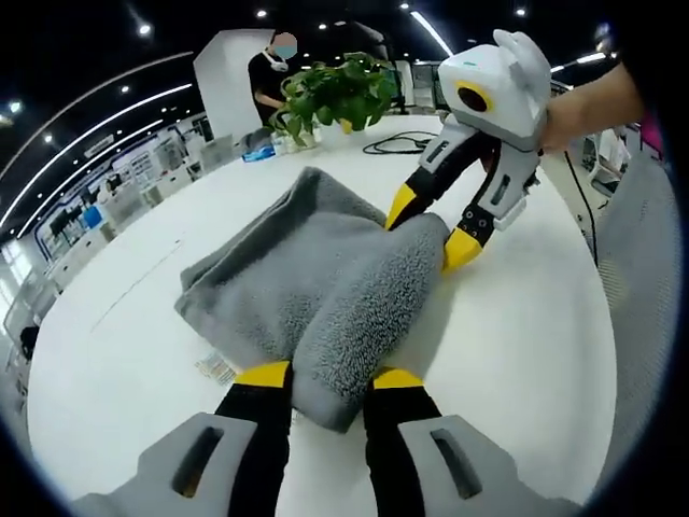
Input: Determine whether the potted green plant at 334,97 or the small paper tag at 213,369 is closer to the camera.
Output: The small paper tag.
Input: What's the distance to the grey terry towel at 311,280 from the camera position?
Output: About 15.1 centimetres.
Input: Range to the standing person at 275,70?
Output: About 115.7 centimetres.
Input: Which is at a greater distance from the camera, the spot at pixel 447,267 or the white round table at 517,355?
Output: The spot at pixel 447,267.
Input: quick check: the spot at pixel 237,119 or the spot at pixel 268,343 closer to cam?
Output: The spot at pixel 268,343.
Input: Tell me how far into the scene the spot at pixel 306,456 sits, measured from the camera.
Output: About 9.0 centimetres.
